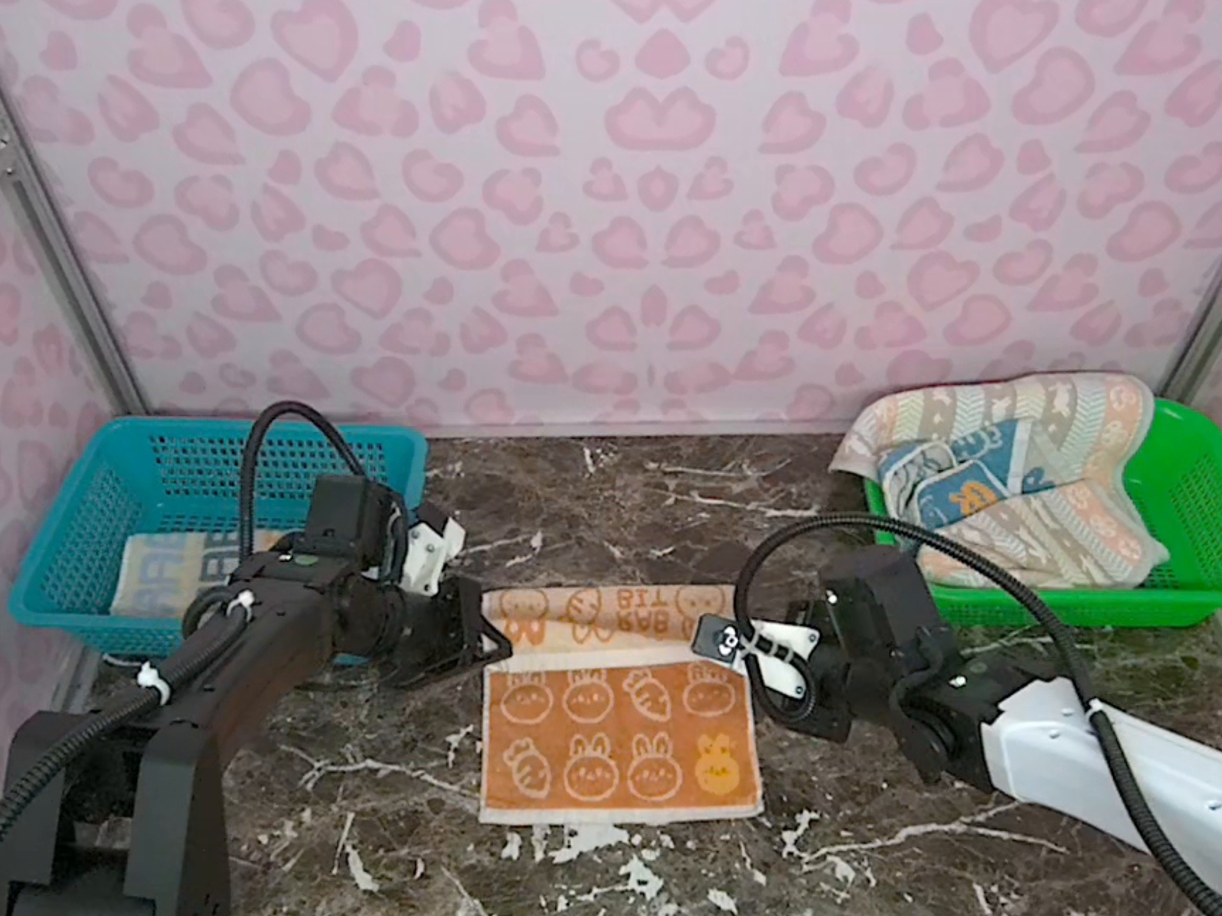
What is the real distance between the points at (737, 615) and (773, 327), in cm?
50.9
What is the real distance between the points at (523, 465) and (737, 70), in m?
0.475
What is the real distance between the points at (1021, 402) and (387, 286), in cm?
68.0
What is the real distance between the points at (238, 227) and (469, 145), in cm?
25.4
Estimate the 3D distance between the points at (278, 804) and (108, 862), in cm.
45.4
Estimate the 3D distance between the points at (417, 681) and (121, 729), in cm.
35.3
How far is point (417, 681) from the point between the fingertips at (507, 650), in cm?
9.7
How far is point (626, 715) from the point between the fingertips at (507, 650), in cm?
14.9
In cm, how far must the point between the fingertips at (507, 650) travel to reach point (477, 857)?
17.9
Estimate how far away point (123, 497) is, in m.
1.114
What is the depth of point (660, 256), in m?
1.092
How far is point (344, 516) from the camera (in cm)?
76.2
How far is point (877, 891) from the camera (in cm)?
89.0
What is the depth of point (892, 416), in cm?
111.8
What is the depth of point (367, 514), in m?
0.782
